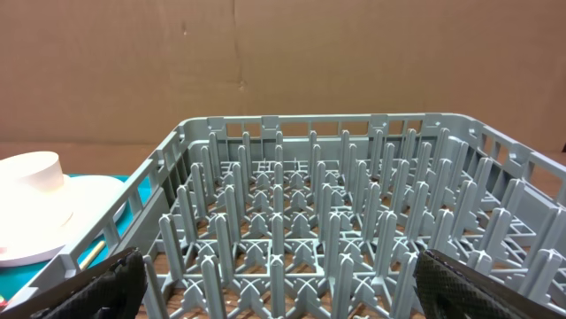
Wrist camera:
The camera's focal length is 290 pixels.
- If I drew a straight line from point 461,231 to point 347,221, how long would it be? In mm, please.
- 131 millimetres
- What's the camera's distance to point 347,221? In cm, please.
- 36.1 centimetres
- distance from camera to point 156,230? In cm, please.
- 35.1 centimetres
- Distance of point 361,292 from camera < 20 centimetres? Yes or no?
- no
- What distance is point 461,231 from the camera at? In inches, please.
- 13.2 inches
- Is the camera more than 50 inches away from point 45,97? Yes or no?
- no
